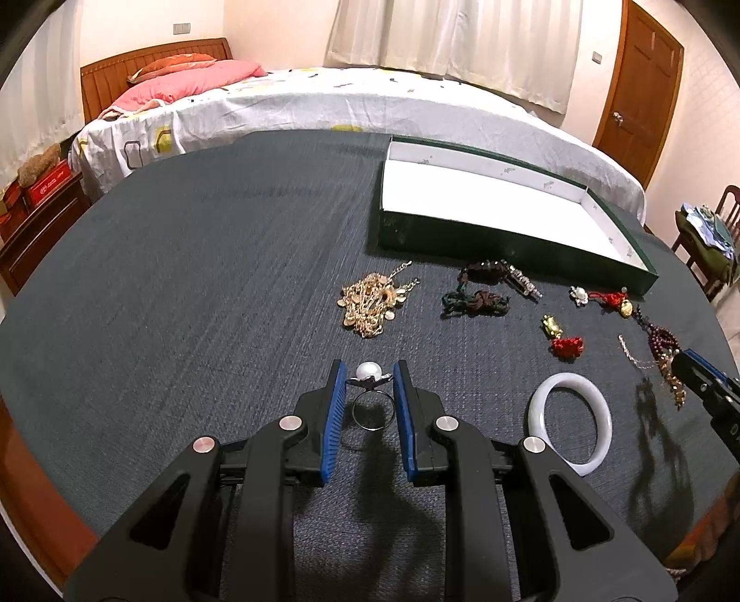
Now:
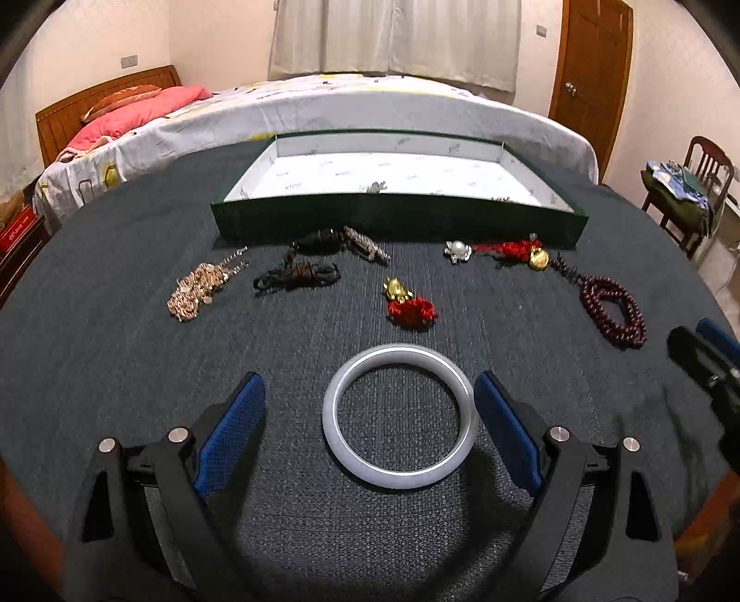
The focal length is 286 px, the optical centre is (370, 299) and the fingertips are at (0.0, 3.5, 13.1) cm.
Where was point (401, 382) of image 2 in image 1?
[564, 401]
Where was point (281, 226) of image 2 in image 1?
[442, 246]
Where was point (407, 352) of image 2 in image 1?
[574, 380]
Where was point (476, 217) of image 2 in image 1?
[588, 267]
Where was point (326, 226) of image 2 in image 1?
[489, 257]
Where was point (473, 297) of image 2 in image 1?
[592, 337]
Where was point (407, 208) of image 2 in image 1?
[543, 252]
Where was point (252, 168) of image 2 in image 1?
[384, 169]
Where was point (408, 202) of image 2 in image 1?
[545, 247]
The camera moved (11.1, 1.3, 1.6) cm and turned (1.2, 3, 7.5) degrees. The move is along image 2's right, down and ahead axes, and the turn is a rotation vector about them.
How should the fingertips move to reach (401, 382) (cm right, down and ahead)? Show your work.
Match in image 1: (564, 401)
Lens distortion: too large to triangulate
Estimated depth ≈ 13.3 cm
Right of the camera ≈ 1.5 cm
Down from the camera ≈ 4.0 cm
From the fingertips = (right, down, depth) − fingertips = (1.5, 4.0, 13.3) − (0.0, 3.5, 13.1) = (1.5, 0.5, 0.2) cm
Between the fingers? yes
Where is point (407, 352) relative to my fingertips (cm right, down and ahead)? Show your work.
Match in image 1: (574, 380)
Lens distortion: too large to triangulate
Estimated depth ≈ 13.6 cm
Right of the camera = (x − centre x) × depth / focal length = (407 − 370) × 13.6 / 286 = 1.8 cm
Down from the camera = (y − centre y) × depth / focal length = (352 − 299) × 13.6 / 286 = 2.5 cm
From the fingertips = (right, down, depth) − fingertips = (1.8, 2.5, 13.6) − (0.0, 3.5, 13.1) = (1.8, -1.0, 0.5) cm
Between the fingers? maybe
